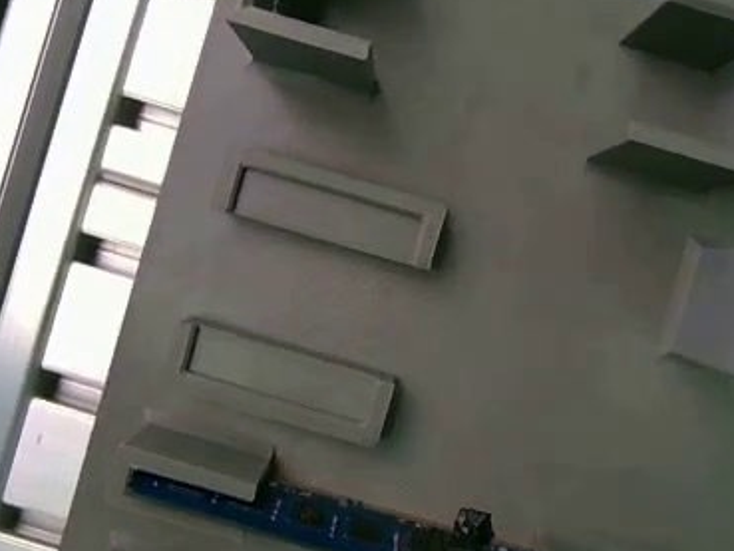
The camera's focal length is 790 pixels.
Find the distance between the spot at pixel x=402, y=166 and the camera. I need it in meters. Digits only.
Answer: 0.212
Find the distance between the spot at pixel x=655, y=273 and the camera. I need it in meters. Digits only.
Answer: 0.211
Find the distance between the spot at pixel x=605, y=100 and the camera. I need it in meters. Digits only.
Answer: 0.209
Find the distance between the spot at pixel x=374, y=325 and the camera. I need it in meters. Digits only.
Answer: 0.214
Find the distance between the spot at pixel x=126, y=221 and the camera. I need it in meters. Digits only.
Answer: 0.222
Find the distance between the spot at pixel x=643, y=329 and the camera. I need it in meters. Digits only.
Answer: 0.212
